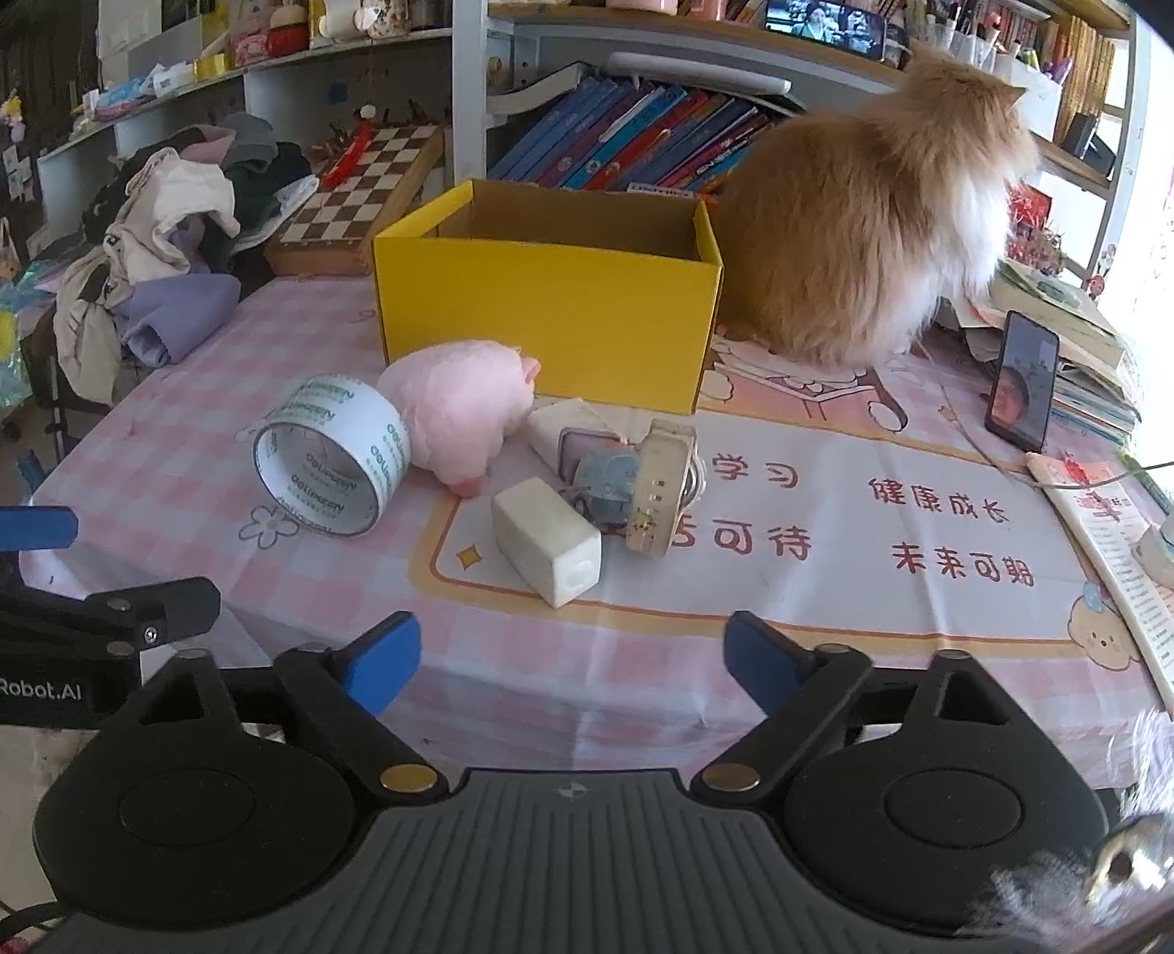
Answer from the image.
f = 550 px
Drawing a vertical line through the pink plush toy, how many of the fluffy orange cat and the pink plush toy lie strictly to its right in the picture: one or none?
one

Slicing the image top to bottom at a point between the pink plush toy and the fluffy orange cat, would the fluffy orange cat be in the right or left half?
right

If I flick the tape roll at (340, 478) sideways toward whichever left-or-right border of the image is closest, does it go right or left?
left

